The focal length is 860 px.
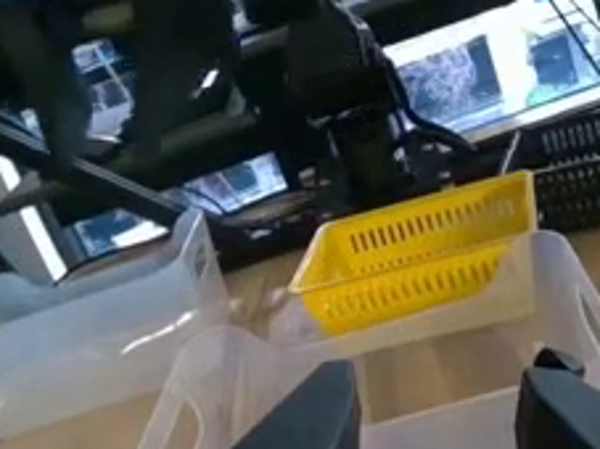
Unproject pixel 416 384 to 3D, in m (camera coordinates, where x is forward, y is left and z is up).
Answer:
(0.479, -0.066, -0.090)

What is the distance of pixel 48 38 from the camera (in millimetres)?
403

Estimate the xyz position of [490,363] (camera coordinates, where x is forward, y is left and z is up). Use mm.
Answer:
(471, -107, -77)

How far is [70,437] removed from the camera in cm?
57.6

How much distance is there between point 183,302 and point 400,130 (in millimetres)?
279

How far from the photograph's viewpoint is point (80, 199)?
0.855m

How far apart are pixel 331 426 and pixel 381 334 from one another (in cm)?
44.5

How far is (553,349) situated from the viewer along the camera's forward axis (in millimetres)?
459

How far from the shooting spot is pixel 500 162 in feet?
2.374

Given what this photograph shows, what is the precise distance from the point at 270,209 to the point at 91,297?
28.5 centimetres

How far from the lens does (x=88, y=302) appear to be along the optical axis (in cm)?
57.0

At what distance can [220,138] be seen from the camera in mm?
1124

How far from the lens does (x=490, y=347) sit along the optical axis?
0.489 m

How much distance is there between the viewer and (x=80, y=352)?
1.916 feet

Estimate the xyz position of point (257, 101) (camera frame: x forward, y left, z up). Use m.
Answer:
(1.098, 0.051, 0.154)

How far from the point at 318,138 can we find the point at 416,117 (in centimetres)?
8.9
